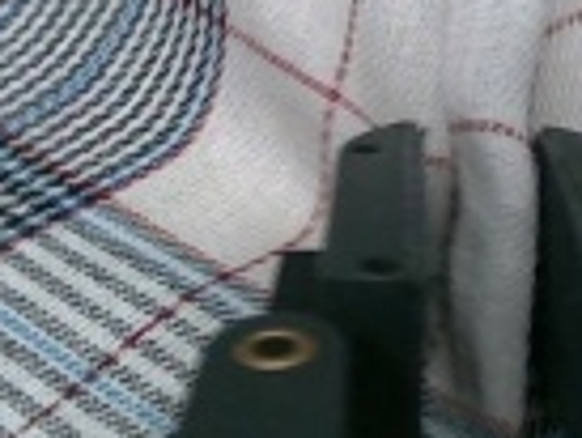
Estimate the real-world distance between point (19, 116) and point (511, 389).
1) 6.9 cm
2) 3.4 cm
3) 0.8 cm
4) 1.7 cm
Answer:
1) 6.9 cm
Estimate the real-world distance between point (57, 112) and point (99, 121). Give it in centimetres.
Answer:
0.6 cm
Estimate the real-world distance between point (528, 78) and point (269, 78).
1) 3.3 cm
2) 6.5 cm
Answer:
1) 3.3 cm
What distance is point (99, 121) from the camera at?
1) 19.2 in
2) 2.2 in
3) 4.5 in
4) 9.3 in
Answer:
3) 4.5 in
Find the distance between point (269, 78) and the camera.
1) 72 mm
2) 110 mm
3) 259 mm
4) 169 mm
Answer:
2) 110 mm
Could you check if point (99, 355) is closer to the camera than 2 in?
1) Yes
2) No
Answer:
2) No
